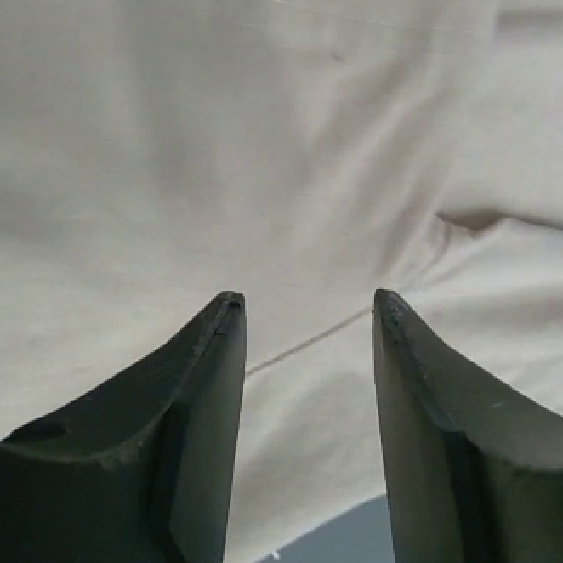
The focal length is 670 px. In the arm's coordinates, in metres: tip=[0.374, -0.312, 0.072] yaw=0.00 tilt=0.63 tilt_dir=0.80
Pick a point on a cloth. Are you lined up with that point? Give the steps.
Cloth: pixel (92, 68)
Where the gripper would land, going straight down: (236, 232)
Gap right in the image ≈ -0.033 m
Gap up in the image ≈ 0.048 m
Image right, in the arm's axes = (cos(yaw), sin(yaw)) = (cos(0.00), sin(0.00)) = (1.000, 0.000)
Image up, in the arm's axes = (-sin(yaw), cos(yaw)) = (0.000, 1.000)
Move = gap right * image right + gap up * image up = -0.033 * (1.000, 0.000) + 0.048 * (0.000, 1.000) = (-0.033, 0.048) m
New position = tip + move = (0.374, -0.312) + (-0.033, 0.048) = (0.341, -0.264) m
Length of the move = sqrt((-0.033)^2 + 0.048^2) = 0.058 m
Lined up (within 0.02 m)? 0.058 >= 0.02, so no
